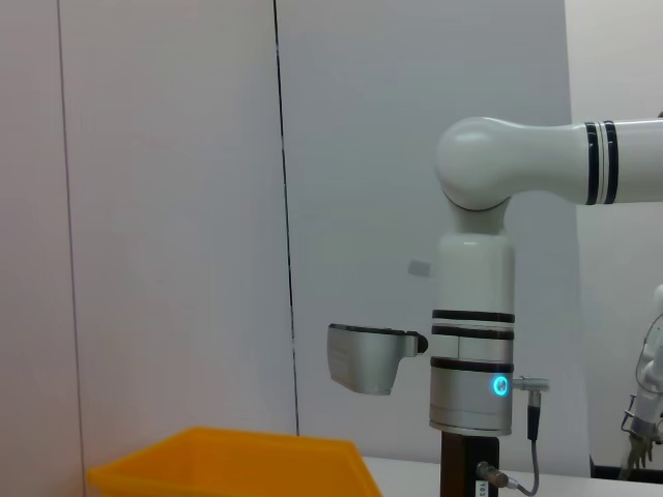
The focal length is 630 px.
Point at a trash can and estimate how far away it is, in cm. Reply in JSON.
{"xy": [238, 465], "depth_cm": 62.0}
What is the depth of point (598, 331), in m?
2.412
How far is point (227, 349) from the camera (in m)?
0.796
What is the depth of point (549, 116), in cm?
81.1
